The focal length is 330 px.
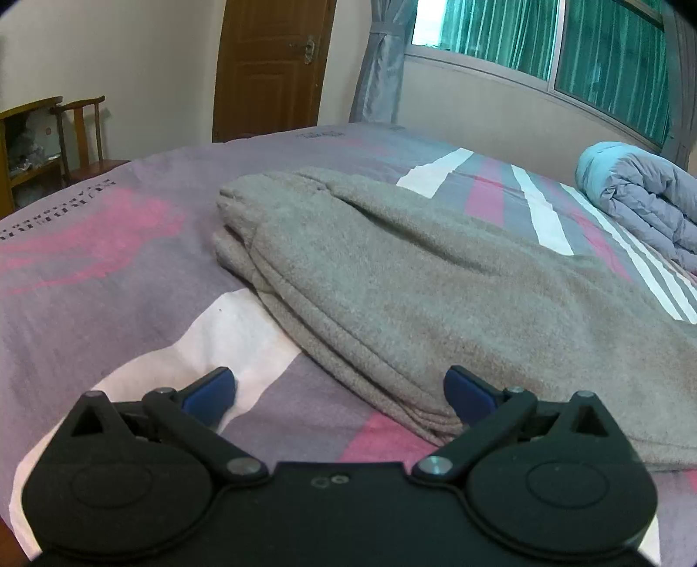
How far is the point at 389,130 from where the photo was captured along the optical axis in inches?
38.01

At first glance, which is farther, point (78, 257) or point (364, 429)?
point (78, 257)

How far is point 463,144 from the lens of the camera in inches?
56.75

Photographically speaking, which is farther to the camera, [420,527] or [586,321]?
[586,321]

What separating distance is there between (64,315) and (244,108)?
202.7 centimetres

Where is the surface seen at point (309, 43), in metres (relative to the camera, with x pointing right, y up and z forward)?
(-0.181, 1.382, 1.394)

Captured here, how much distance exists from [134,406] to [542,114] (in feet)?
5.959

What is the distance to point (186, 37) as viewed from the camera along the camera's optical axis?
53.34 inches

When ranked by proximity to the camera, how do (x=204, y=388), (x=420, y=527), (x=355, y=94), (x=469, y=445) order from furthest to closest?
(x=355, y=94) > (x=204, y=388) > (x=469, y=445) > (x=420, y=527)

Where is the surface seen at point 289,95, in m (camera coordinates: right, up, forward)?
(-0.303, 1.136, 1.594)

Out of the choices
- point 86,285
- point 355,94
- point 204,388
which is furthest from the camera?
point 355,94

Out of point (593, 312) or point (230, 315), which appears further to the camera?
point (593, 312)

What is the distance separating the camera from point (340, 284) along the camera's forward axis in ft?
0.518

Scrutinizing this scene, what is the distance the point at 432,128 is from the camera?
4.786 feet

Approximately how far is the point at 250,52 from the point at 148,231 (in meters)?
1.957

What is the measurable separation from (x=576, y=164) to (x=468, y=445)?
1809mm

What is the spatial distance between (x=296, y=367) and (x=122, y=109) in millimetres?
2012

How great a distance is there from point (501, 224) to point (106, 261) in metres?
0.400

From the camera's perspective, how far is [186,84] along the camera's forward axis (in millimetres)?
1582

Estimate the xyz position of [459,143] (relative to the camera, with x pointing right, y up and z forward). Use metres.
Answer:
(0.593, 0.763, 1.447)

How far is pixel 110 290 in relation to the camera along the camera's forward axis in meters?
0.157

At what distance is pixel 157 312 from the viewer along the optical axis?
0.151 metres

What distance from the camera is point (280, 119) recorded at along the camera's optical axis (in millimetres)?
1691
